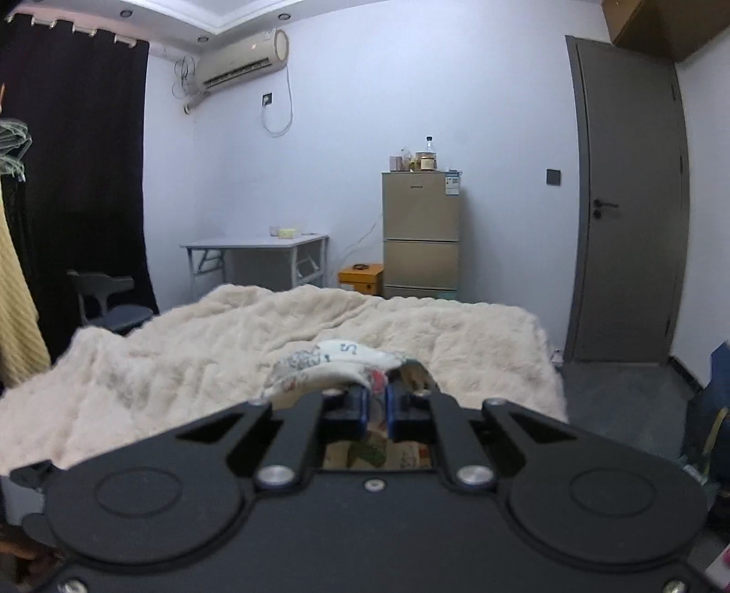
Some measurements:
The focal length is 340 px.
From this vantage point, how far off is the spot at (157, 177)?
~193.1 centimeters
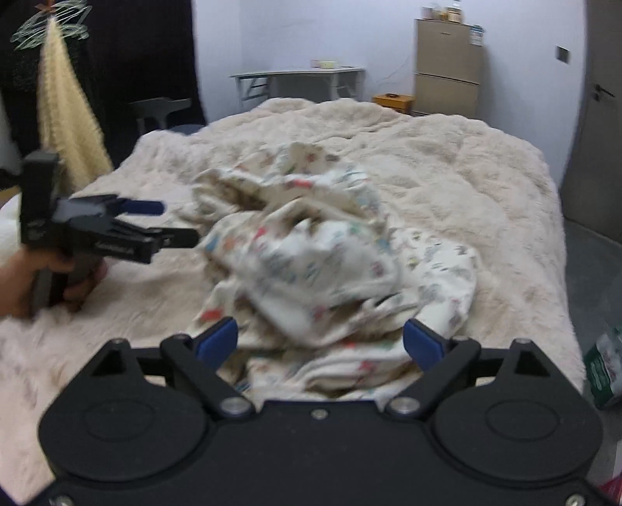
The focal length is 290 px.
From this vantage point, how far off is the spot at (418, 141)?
~65.5 centimeters
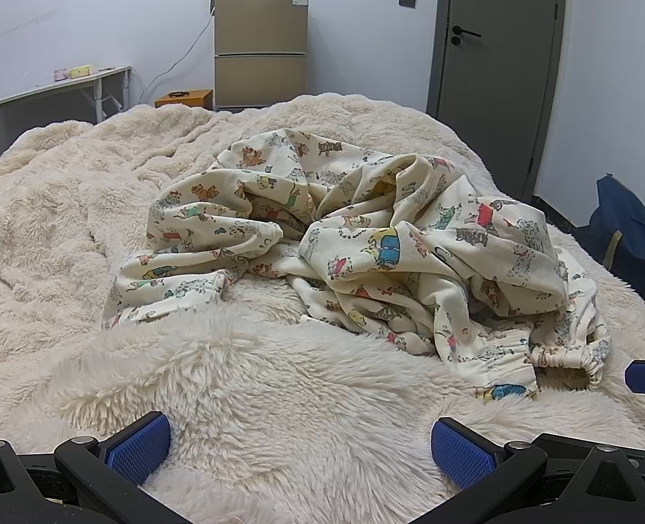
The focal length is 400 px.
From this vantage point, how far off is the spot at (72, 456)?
~7.4 centimeters
